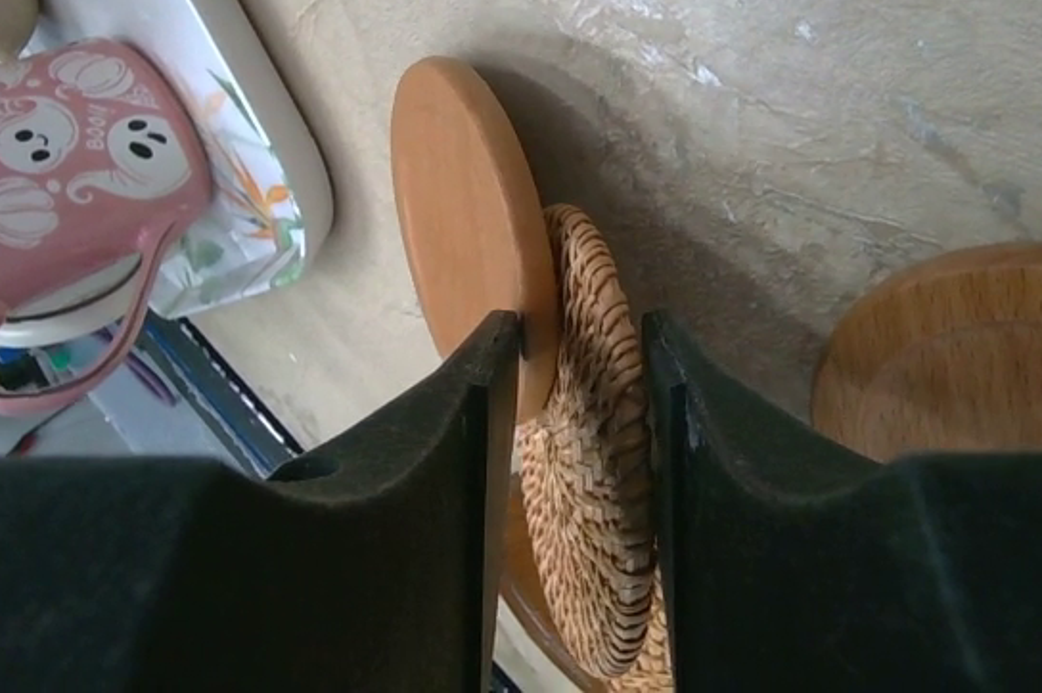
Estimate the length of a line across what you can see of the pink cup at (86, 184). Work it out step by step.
Physical size: about 13.6 cm
Edges: (86, 43), (86, 389)
Size in pixels = 389 - 43 = 346 px
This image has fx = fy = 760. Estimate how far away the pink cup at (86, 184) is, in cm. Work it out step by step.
Distance = focal length * physical size / size in pixels = 760 * 13.6 / 346 = 29.9 cm
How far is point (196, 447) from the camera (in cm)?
64.7
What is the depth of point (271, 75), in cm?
24.0
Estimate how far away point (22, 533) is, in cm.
3.3
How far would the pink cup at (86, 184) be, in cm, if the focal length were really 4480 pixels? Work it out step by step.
Distance = focal length * physical size / size in pixels = 4480 * 13.6 / 346 = 176.1 cm
